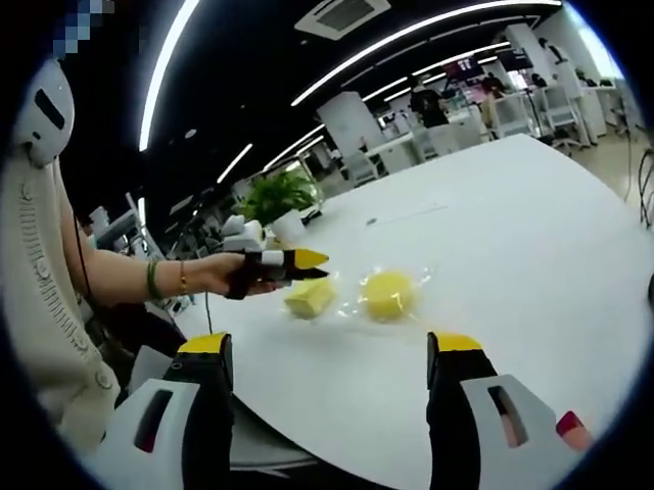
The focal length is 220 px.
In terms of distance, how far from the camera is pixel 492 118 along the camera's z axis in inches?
62.22

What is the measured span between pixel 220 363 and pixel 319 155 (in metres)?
5.744

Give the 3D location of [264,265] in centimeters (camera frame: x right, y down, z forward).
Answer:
(-10.2, 3.8, 32.9)

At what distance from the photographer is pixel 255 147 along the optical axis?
5.075m

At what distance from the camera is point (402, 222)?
0.561 metres

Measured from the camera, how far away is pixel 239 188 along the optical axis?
17.336 feet

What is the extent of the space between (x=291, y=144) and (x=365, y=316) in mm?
5684

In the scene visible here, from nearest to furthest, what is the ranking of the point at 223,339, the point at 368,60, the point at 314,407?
1. the point at 223,339
2. the point at 314,407
3. the point at 368,60

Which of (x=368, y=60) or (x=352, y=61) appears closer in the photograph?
(x=352, y=61)

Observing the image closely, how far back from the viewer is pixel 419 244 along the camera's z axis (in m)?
0.422

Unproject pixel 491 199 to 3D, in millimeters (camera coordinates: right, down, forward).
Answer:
(374, -97, 390)

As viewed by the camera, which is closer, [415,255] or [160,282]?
[160,282]

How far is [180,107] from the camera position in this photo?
7.220ft

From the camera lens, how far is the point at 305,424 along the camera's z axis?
0.650 feet

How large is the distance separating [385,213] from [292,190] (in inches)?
17.46

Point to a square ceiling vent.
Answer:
(342, 14)

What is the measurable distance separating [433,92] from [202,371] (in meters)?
3.021

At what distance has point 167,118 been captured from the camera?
2188 mm

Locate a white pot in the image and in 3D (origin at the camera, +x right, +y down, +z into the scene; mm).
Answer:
(289, 227), at (-173, -64, 944)
